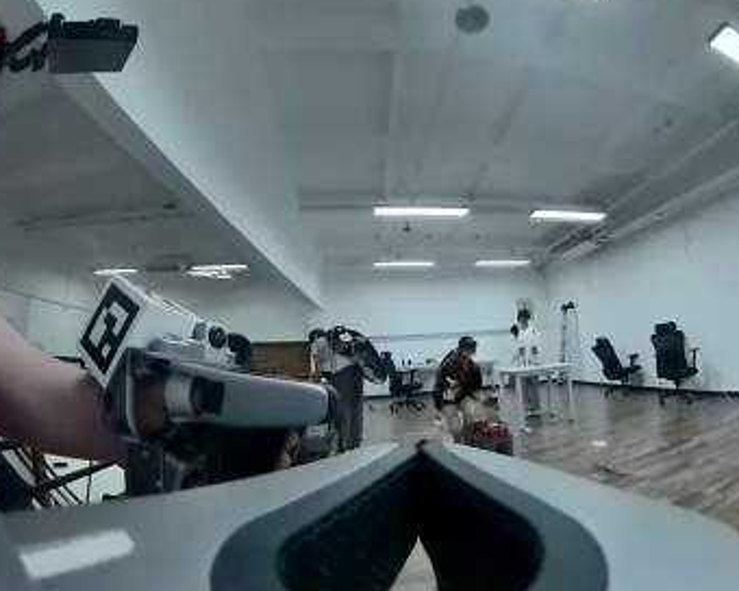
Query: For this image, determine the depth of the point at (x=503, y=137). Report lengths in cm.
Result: Approximately 376 cm.
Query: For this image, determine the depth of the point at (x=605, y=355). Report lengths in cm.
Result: Approximately 492 cm.
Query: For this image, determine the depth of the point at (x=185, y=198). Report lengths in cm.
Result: Approximately 232 cm.
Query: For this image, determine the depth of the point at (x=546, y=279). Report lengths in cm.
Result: Approximately 644 cm.
